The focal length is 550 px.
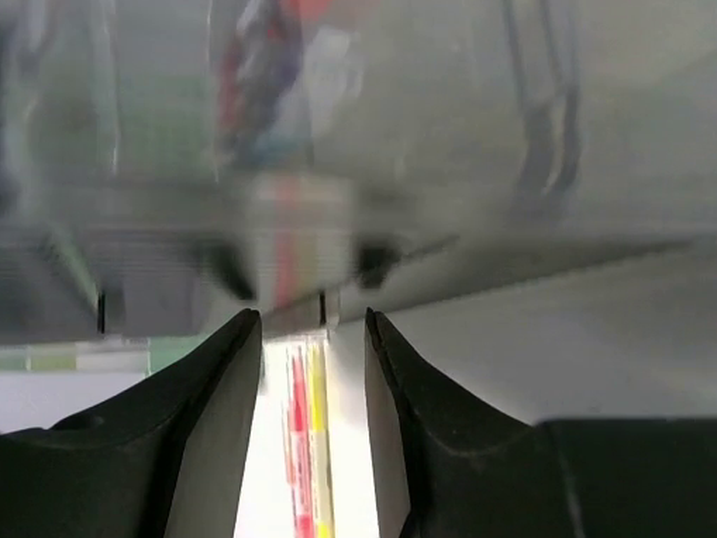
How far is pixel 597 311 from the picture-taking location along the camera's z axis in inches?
4.98

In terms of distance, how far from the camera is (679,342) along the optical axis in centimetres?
10.7

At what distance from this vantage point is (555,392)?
139 millimetres

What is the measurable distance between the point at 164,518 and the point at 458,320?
0.127 meters

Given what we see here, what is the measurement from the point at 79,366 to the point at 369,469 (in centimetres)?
34.1

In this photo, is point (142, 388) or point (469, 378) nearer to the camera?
point (142, 388)

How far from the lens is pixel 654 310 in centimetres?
11.3

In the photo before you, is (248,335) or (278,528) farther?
(278,528)

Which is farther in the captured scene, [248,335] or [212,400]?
[248,335]

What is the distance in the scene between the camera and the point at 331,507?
296 mm

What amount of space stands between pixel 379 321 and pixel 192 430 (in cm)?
6.6

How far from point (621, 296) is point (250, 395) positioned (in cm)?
8.6

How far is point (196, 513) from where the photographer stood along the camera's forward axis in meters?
0.081

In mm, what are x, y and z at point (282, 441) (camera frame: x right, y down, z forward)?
(-54, 123, 392)

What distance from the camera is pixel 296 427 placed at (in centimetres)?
35.6

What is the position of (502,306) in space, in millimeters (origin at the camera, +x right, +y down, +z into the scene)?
(41, 11, 158)

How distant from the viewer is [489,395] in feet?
0.540
